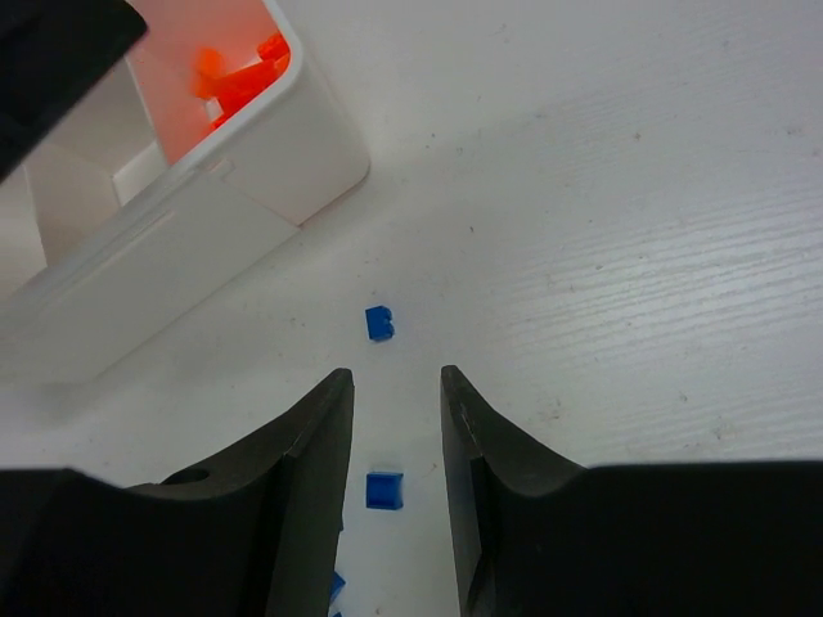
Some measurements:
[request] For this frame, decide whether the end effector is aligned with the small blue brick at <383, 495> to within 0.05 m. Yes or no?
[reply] No.
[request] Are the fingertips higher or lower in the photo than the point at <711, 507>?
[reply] Higher.
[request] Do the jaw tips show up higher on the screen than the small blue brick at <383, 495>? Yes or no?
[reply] Yes.
